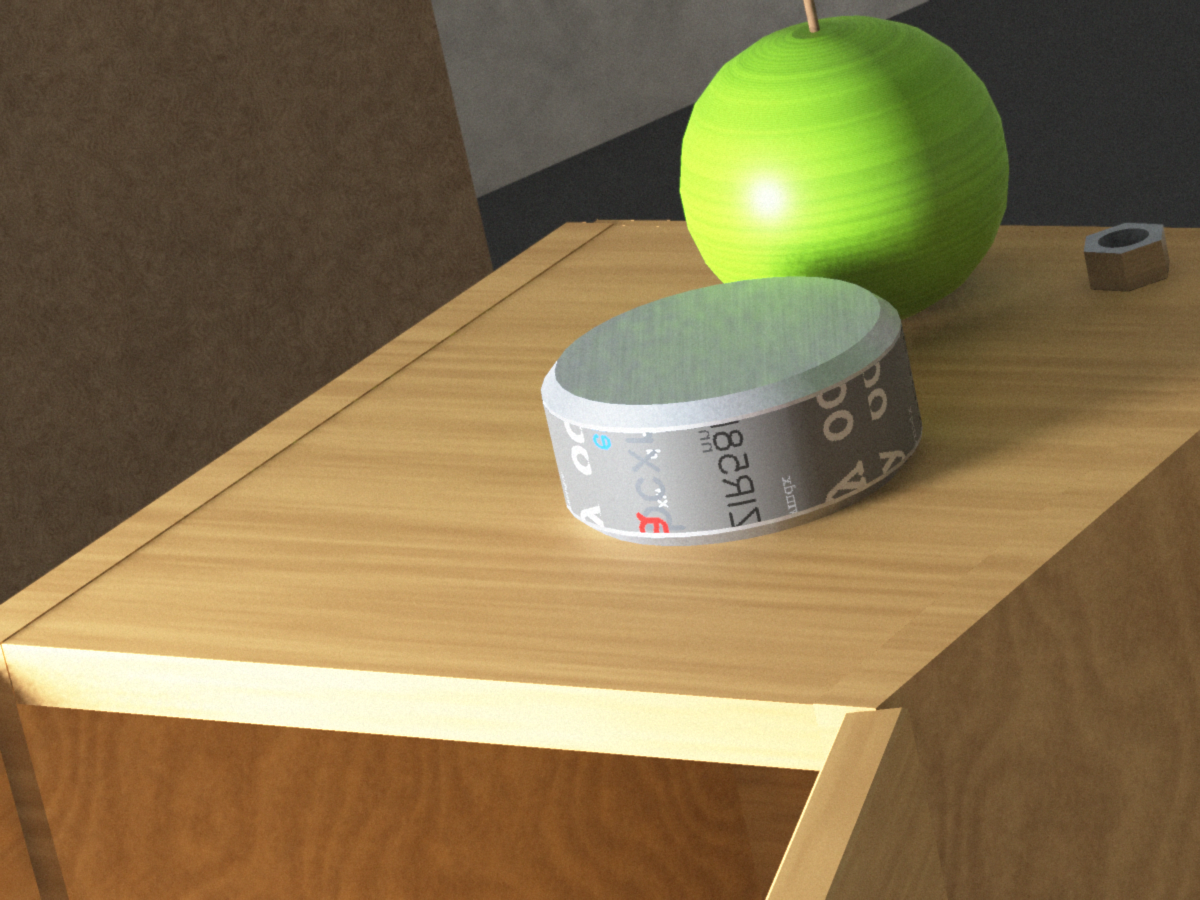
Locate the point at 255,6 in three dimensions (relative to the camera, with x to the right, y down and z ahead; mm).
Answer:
(-246, -317, 3918)

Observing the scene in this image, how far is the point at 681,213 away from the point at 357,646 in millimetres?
4310

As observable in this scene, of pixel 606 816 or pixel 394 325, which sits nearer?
pixel 606 816

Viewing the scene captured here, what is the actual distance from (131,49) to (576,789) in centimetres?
246.2

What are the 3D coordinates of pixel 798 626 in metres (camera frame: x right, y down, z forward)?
(0.043, 0.038, 1.191)

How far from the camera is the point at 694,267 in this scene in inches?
56.26

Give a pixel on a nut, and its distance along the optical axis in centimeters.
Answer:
[1126, 257], 134.0 centimeters

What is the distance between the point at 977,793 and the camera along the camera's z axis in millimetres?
1174

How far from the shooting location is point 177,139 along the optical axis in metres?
3.91

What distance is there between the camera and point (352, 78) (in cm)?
396.5

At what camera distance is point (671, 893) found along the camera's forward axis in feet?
4.95

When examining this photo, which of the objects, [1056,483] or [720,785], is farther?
[720,785]

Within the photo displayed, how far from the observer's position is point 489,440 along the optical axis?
134.0 cm

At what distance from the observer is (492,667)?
120.5 centimetres

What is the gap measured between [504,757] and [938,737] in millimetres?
301

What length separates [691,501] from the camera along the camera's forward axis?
123.8 cm

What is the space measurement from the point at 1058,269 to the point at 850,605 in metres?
0.20

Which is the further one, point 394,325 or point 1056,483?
point 394,325
